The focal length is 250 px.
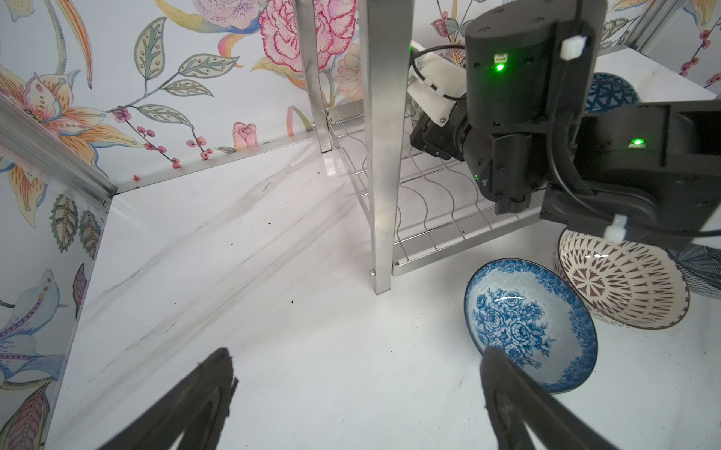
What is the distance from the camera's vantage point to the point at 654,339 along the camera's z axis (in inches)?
10.97

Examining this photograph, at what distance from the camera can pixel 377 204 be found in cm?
17.9

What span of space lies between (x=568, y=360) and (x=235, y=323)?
1.202 feet

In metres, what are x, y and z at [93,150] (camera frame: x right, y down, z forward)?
(-0.453, -0.109, 0.433)

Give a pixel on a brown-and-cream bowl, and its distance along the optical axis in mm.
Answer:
(620, 280), 294 mm

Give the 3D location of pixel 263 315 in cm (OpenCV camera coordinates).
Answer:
(-12.0, 11.6, 32.4)

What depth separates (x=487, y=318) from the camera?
292 mm

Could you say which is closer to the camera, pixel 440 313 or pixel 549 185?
pixel 549 185

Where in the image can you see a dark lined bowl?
[699,268]

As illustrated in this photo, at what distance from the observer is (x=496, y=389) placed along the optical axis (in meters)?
0.09

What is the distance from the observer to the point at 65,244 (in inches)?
15.86

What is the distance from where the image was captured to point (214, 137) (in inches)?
19.01

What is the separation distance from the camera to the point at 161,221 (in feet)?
1.35

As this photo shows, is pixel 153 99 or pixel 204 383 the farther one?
pixel 153 99

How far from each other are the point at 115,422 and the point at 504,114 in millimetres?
465

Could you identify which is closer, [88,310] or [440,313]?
[440,313]

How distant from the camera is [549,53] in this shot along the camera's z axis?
142 millimetres

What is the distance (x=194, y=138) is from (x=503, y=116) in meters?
0.51

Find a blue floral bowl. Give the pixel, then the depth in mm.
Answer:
(523, 323), 286 mm

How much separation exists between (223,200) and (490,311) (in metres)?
0.42
